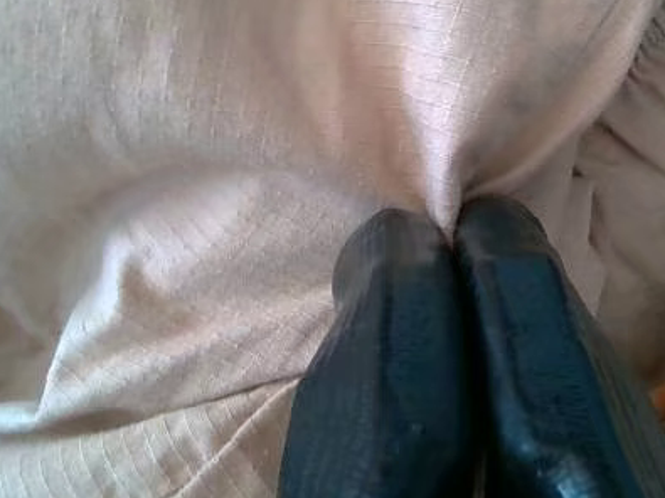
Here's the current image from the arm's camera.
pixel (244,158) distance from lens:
9.8 cm
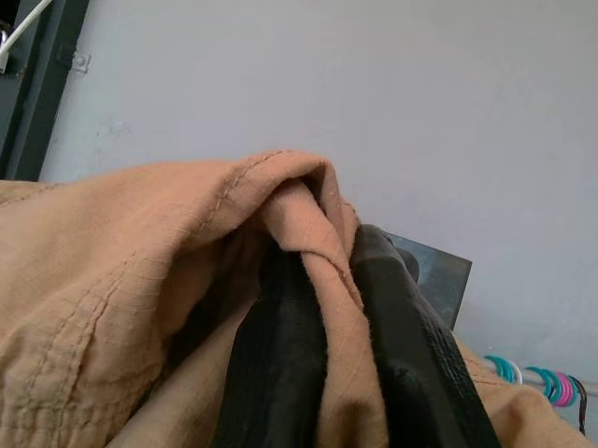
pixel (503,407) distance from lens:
7.0 cm
